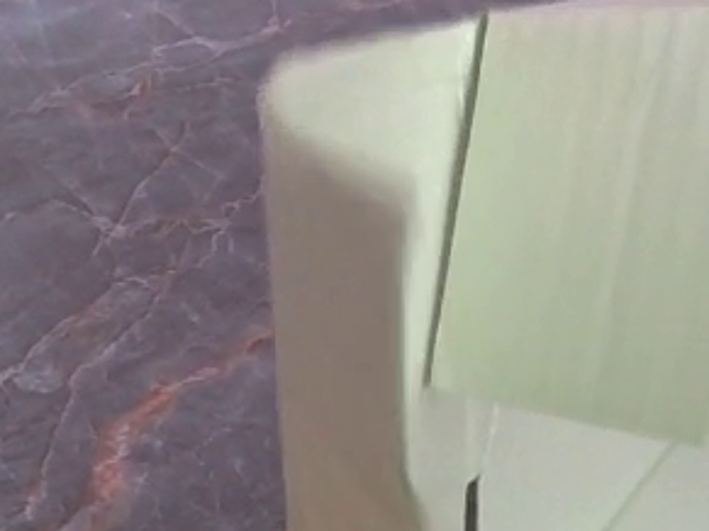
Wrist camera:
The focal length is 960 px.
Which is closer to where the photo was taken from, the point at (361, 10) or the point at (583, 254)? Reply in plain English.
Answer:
Going with the point at (583, 254).
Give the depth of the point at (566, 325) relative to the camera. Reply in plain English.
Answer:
I'd say 0.107 m.
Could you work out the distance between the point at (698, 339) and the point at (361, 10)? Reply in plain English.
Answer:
0.247 m
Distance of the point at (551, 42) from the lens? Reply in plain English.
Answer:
Roughly 0.108 m.
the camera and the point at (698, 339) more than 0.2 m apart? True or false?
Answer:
False
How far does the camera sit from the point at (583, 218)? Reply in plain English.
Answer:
Somewhere near 0.106 m.
